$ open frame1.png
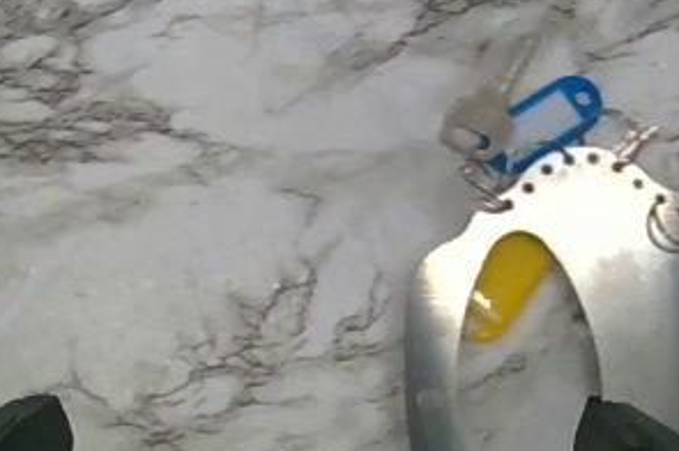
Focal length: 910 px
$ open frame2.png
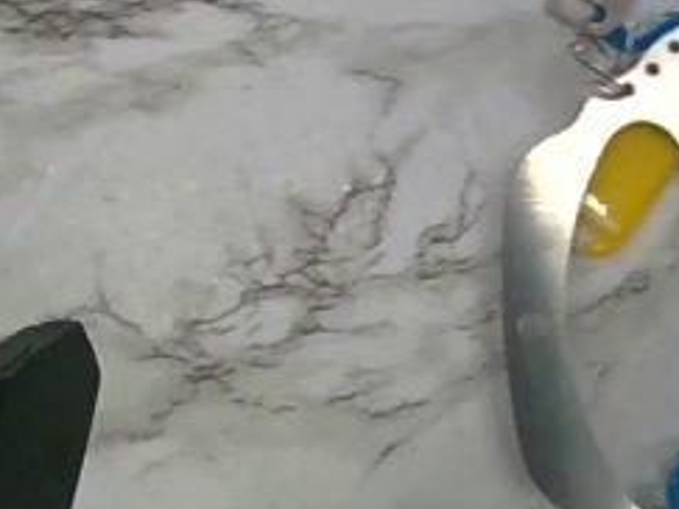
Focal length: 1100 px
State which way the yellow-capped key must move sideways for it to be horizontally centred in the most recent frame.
left
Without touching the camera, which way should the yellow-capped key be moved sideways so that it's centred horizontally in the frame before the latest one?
left
